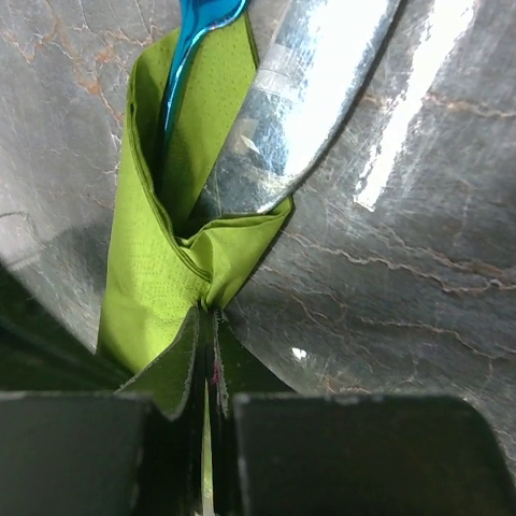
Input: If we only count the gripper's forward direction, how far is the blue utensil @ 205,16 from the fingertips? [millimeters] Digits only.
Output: 24
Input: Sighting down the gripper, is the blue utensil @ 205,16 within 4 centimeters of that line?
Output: No.
